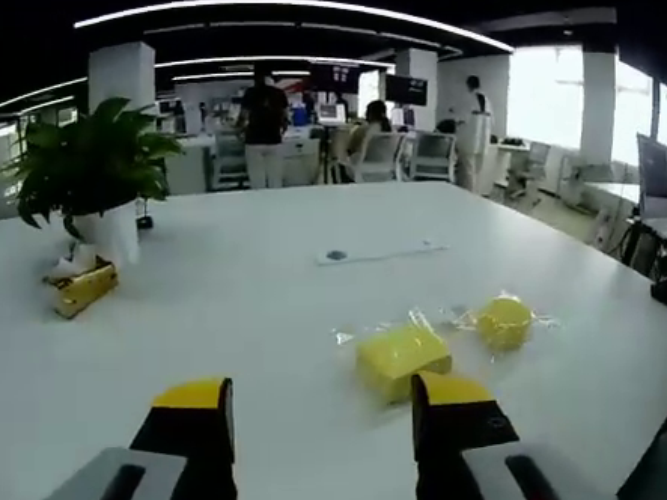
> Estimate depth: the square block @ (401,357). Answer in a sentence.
Seen from the camera, the square block @ (401,357) lies at a depth of 0.32 meters.
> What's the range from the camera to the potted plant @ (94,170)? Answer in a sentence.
The potted plant @ (94,170) lies at roughly 0.41 meters from the camera.
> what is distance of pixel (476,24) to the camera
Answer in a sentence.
In this image, the depth of pixel (476,24) is roughly 3.83 meters.
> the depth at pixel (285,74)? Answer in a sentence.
The estimated depth of pixel (285,74) from the camera is 5.68 meters.
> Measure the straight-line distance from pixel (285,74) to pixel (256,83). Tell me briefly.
Straight-line distance, pixel (285,74) to pixel (256,83): 3.75 meters.
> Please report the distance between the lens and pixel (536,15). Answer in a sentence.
In this image, the depth of pixel (536,15) is roughly 2.85 meters.
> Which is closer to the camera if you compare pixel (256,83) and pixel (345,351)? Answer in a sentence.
Between pixel (256,83) and pixel (345,351), the one more in the foreground is pixel (345,351).
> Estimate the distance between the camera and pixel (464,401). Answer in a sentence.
Pixel (464,401) lies at roughly 0.09 meters from the camera.
